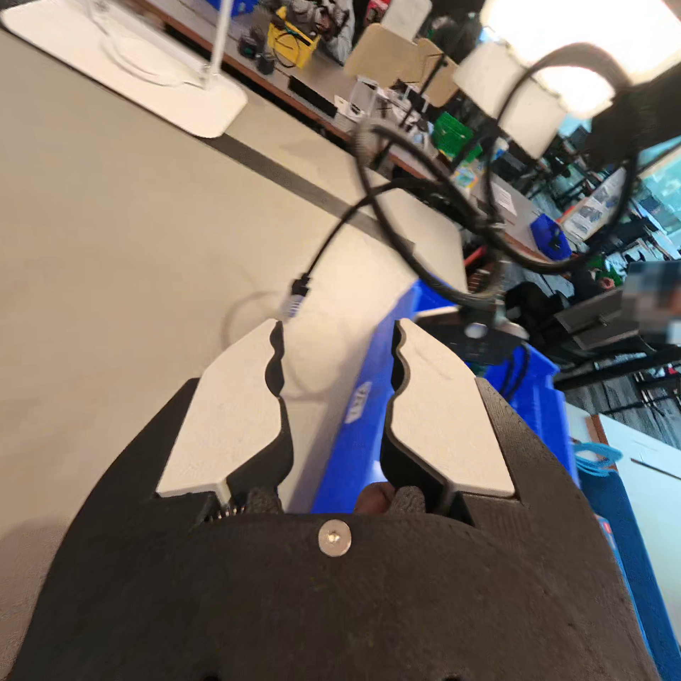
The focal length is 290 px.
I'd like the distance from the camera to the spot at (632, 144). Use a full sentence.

The camera's distance to the spot at (632, 144) comes out to 12 centimetres.

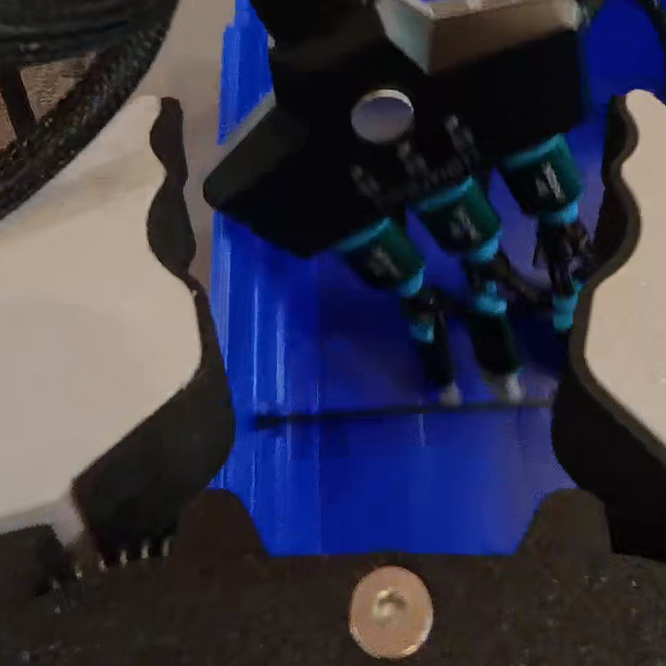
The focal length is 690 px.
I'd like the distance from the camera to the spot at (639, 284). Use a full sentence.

The camera's distance to the spot at (639, 284) comes out to 8 centimetres.

